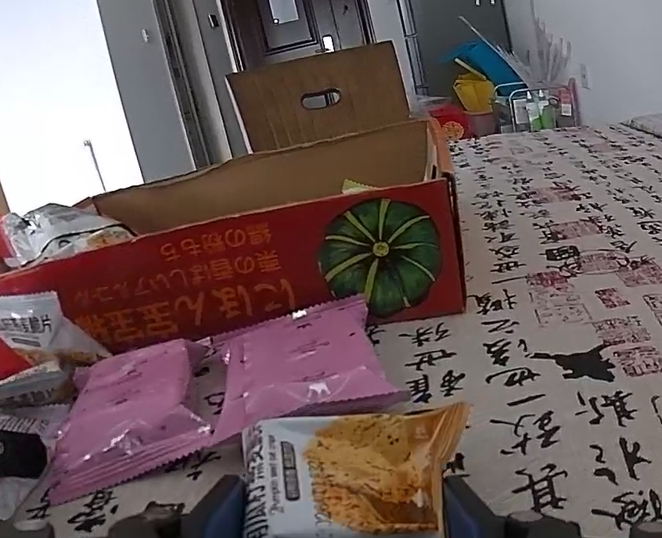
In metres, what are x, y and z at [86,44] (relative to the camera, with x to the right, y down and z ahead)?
(-1.243, -1.190, 2.664)

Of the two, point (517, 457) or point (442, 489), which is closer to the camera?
point (442, 489)

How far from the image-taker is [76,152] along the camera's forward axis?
286.5cm

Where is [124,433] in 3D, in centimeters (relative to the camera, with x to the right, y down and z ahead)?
(-8.4, 6.4, 21.8)

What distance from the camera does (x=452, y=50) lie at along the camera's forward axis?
2996 mm

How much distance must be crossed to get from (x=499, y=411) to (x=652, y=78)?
144.1 cm

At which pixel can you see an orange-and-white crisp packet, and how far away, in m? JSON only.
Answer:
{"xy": [353, 493], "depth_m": 0.130}

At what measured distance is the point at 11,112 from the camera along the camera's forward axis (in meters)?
2.79

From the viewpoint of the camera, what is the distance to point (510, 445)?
18.8cm

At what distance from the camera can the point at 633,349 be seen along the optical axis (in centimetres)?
22.3

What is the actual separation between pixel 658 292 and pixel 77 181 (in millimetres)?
3104

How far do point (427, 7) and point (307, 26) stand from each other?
1.99m

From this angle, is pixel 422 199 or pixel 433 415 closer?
pixel 433 415

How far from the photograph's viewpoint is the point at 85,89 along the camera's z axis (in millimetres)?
2746

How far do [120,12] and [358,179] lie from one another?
298.8cm

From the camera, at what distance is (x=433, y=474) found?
136 millimetres

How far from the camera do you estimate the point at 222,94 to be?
14.613ft
